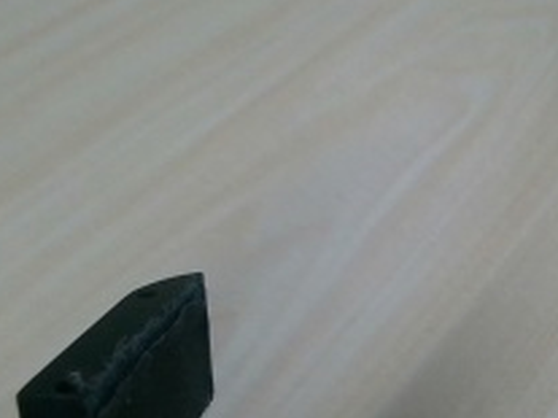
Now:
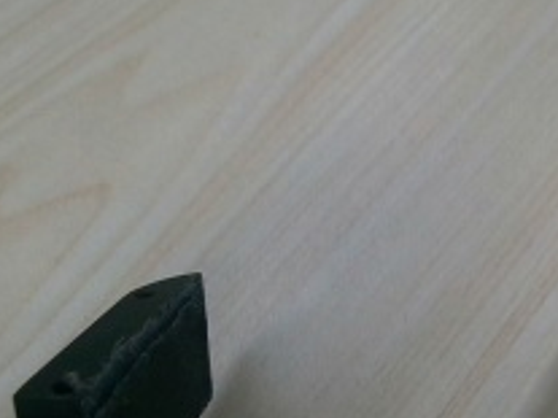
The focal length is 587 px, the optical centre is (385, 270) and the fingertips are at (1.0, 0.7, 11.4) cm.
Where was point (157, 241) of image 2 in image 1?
[276, 357]
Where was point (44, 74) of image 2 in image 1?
[183, 217]
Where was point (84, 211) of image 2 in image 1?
[221, 332]
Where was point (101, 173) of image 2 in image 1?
[231, 302]
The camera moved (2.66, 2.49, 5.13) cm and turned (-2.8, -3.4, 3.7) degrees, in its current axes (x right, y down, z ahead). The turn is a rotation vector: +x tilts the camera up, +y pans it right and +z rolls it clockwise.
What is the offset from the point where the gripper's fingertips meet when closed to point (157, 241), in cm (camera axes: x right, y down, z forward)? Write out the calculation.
In image 1: (276, 357)
Lens distortion: small
Corrected for the turn = (276, 357) rotated by (2.8, 3.4, -3.7) degrees = (317, 333)
Parallax in x = 317 - 157 = 160 px
Pixels from centre = 317 - 385 = -68 px
Depth = (focal length * move right - pixels from centre * move ahead) / parallax = (587 * 2.66 - (-68) * 5.13) / 160 = (1561.42 - (-348.84)) / 160 = 1910.26 / 160 = 11.9 cm
Right of the camera = (x - centre x) * depth / focal length = (157 - 385) * 11.9 / 587 = -4.6 cm
Down from the camera = (y - centre y) * depth / focal length = (241 - 270) * 11.9 / 587 = -0.6 cm
From the fingertips = (right, down, depth) - fingertips = (-4.6, -0.6, 11.9) - (1.0, 0.7, 11.4) = (-5.6, -1.3, 0.5) cm
If I closed now, would that point be between the fingertips? no
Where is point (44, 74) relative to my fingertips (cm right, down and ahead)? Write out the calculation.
In image 1: (183, 217)
Lens distortion: small
Corrected for the turn = (183, 217) rotated by (2.8, 3.4, -3.7) degrees = (216, 201)
Parallax in x = 216 - 44 = 172 px
Pixels from centre = 216 - 385 = -169 px
Depth = (focal length * move right - pixels from centre * move ahead) / parallax = (587 * 2.66 - (-169) * 5.13) / 172 = (1561.42 - (-866.97)) / 172 = 2428.39 / 172 = 14.1 cm
Right of the camera = (x - centre x) * depth / focal length = (44 - 385) * 14.1 / 587 = -8.2 cm
Down from the camera = (y - centre y) * depth / focal length = (74 - 270) * 14.1 / 587 = -4.7 cm
From the fingertips = (right, down, depth) - fingertips = (-8.2, -4.7, 14.1) - (1.0, 0.7, 11.4) = (-9.2, -5.4, 2.7) cm
If I closed now, would that point be between the fingertips? no
